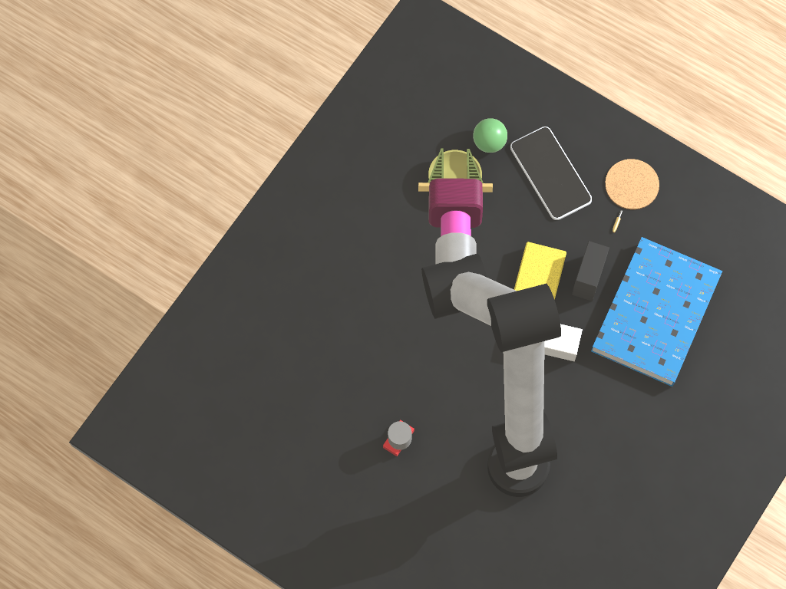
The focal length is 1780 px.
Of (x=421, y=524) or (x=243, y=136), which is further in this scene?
(x=243, y=136)

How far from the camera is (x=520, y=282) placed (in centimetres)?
285.1

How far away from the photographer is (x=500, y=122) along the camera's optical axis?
115.20 inches

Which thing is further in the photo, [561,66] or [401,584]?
[561,66]

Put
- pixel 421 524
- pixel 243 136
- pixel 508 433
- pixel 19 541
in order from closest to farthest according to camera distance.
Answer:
1. pixel 508 433
2. pixel 421 524
3. pixel 19 541
4. pixel 243 136

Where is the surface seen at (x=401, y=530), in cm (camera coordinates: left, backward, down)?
(-1.3, -275.3, 36.6)

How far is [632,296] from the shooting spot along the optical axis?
284.5 cm

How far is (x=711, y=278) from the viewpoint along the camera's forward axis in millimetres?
2853

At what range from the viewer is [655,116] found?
3773 mm

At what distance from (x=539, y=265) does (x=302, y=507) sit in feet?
1.782

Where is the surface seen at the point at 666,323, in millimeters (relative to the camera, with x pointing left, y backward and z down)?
(-436, -2830, 46)

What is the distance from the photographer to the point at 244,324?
9.392 ft

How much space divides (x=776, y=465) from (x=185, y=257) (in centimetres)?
141.0

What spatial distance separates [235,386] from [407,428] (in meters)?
0.292

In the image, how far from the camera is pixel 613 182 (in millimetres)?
2932

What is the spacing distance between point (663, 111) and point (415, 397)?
1230 mm

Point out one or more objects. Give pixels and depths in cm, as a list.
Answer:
- cylinder (399,435): 274.9 cm
- phone (550,173): 293.4 cm

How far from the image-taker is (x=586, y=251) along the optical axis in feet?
9.262
